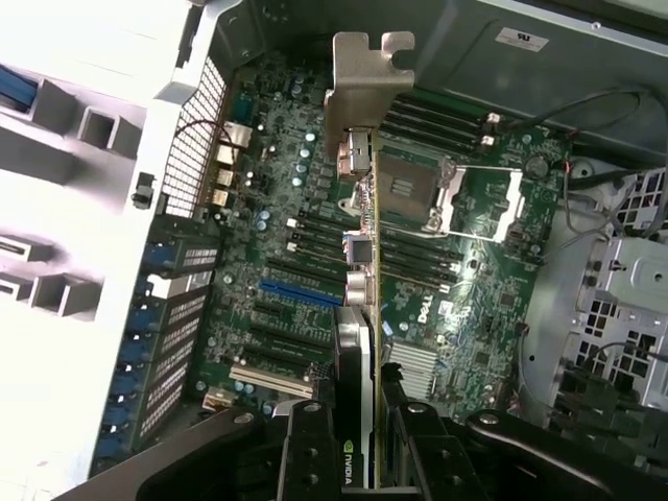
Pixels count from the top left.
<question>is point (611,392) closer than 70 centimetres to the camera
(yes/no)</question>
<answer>Yes</answer>
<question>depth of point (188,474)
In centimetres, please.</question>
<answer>8.6 centimetres</answer>
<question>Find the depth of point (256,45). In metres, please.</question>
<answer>0.302 metres</answer>
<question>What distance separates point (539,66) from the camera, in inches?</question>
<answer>11.3 inches</answer>
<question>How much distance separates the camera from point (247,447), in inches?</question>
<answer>3.9 inches</answer>
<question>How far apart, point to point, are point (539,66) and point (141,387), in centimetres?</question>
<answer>34.9 centimetres</answer>
